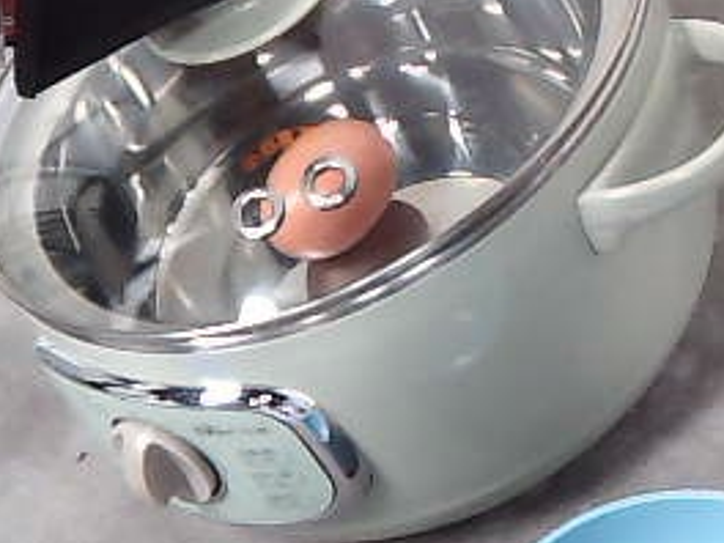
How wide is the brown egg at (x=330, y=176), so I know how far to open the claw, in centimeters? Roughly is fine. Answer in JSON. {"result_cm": 4}
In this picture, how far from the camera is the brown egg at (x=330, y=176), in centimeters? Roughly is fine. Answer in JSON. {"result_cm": 42}
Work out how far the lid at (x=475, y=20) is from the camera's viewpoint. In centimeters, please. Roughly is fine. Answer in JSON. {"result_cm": 45}
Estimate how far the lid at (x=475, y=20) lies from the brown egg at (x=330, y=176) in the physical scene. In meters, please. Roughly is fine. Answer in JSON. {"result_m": 0.09}
